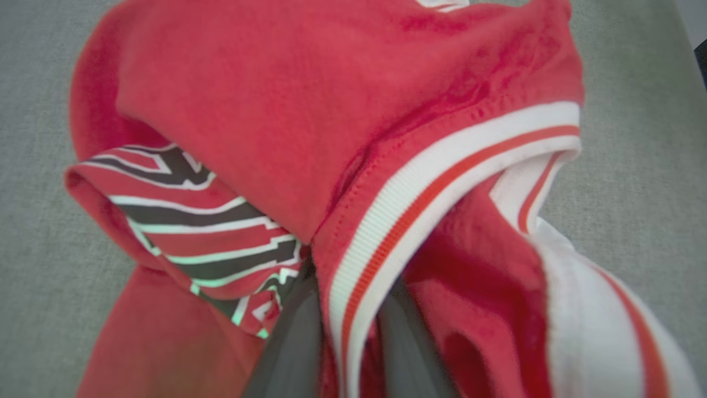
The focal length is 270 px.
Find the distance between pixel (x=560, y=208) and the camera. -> 10.9 cm
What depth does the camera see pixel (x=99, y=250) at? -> 9.7 cm
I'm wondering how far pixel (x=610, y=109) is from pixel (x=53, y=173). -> 24.2 cm
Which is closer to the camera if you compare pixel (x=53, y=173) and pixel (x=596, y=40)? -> Pixel (x=53, y=173)
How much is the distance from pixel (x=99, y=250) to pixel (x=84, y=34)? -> 10.3 cm
